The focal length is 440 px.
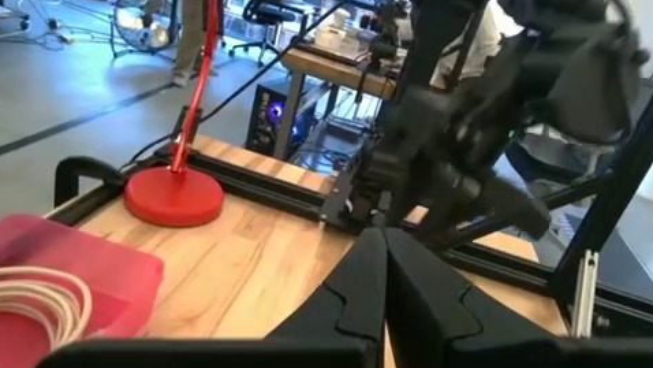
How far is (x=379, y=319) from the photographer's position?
64 mm

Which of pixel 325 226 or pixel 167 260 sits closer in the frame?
pixel 167 260

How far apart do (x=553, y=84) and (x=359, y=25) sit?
217.5 centimetres

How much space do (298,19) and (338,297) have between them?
15.807ft

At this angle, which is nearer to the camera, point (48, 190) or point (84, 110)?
point (48, 190)

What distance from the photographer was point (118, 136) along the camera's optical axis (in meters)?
2.761

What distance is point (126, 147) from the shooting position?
266.7cm

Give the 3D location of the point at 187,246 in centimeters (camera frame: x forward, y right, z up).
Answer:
(63.4, -19.5, -8.9)

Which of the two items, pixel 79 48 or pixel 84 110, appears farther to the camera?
pixel 79 48

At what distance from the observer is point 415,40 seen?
1.996 feet

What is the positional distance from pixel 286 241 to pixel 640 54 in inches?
20.73

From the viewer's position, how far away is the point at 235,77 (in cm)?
427.4

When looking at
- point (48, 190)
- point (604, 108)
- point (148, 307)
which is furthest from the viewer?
point (48, 190)

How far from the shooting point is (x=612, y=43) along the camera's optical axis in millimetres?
286

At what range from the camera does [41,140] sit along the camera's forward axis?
8.157 feet

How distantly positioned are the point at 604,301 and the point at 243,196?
25.54 inches

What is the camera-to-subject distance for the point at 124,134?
2787 mm

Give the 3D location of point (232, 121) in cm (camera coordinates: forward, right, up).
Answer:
(335.0, -70.1, 47.3)

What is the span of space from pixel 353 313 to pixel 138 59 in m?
4.637

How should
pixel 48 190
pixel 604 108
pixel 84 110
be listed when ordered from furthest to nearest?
pixel 84 110 → pixel 48 190 → pixel 604 108

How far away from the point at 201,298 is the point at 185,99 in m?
3.316

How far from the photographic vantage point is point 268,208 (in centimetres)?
77.5

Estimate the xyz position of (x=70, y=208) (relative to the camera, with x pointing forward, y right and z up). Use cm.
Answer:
(62.1, -35.2, -3.4)
